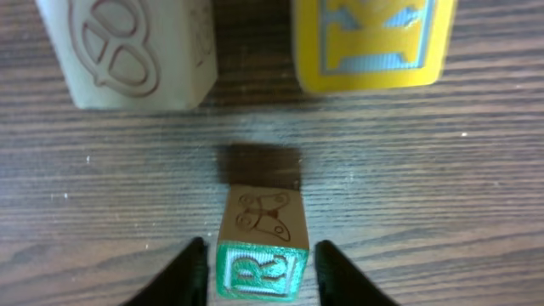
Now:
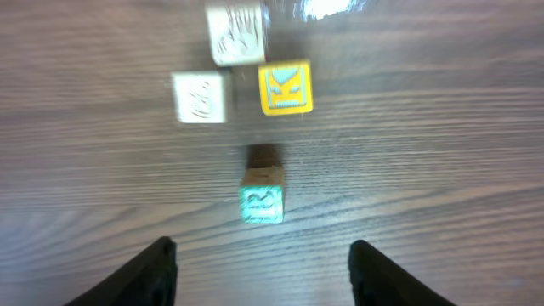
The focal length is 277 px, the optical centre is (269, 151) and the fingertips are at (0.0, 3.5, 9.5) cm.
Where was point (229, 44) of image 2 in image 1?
out of view
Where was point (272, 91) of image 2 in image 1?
[332, 20]
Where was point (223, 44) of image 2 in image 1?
out of view
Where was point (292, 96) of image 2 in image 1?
[392, 39]
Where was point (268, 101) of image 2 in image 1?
[318, 56]
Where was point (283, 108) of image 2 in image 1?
[358, 74]
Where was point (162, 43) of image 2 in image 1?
out of view
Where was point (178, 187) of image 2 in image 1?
[114, 215]
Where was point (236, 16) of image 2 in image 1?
out of view
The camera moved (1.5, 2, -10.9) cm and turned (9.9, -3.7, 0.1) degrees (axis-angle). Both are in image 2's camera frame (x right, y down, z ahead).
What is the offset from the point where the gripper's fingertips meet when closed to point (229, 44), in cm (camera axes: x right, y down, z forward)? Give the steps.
In image 1: out of view, so can't triangulate
Depth ≈ 15.9 cm
Right of the camera = (x - centre x) × depth / focal length = (229 - 269) × 15.9 / 277 = -2.3 cm
Down from the camera = (y - centre y) × depth / focal length = (44 - 151) × 15.9 / 277 = -6.1 cm
From the fingertips = (right, down, depth) - fingertips = (-2.3, -6.1, 15.9) - (0.0, 3.5, 9.5) = (-2.3, -9.6, 6.4) cm
Between the fingers? no
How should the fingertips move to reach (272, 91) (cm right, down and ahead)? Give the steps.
In image 1: (332, 20)
Lens distortion: small
Corrected for the turn = (332, 20) rotated by (-9.9, 3.7, -0.1) degrees = (346, 73)
Parallax in x = 346 - 272 = 74 px
Pixels from centre = 346 - 269 = 77 px
Depth = (focal length × move right - pixels from centre × move ahead) / parallax = (277 × 1.5 - 77 × (-10.9)) / 74 = (415.5 - (-839.3)) / 74 = 1254.8 / 74 = 17.0 cm
Right of the camera = (x - centre x) × depth / focal length = (272 - 269) × 17.0 / 277 = 0.2 cm
Down from the camera = (y - centre y) × depth / focal length = (91 - 151) × 17.0 / 277 = -3.7 cm
From the fingertips = (right, down, depth) - fingertips = (0.2, -3.7, 17.0) - (0.0, 3.5, 9.5) = (0.2, -7.2, 7.5) cm
Between the fingers? no
